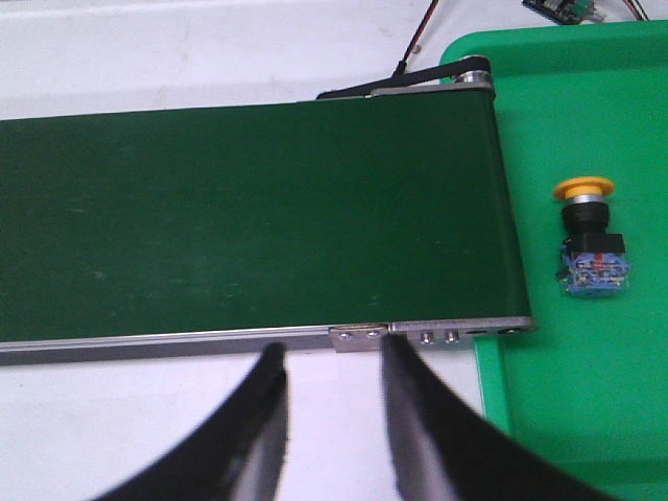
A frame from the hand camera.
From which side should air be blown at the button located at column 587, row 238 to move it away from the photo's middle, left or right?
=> left
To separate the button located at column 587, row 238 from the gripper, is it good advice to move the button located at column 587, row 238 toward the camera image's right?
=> yes
